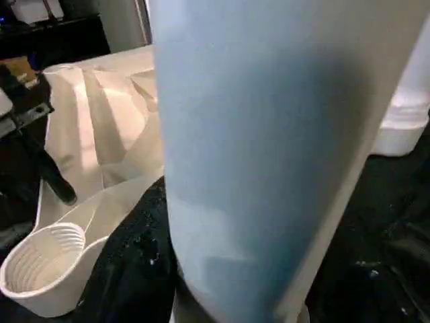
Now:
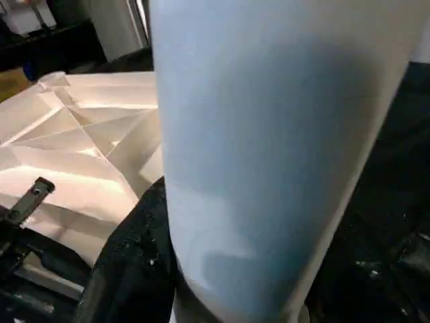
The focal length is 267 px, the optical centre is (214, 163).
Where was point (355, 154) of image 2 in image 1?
on the gripper
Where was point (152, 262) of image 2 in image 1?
on the gripper
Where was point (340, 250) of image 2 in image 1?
on the gripper
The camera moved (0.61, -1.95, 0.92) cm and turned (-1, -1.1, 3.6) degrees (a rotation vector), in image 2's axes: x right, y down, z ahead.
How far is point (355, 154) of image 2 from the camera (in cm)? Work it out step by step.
Same point in image 1: it moves with the camera, so can't triangulate
Depth by eye ≈ 5.0 cm
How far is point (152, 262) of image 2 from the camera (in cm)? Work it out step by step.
Same point in image 1: it moves with the camera, so can't triangulate
Depth by eye ≈ 6.5 cm
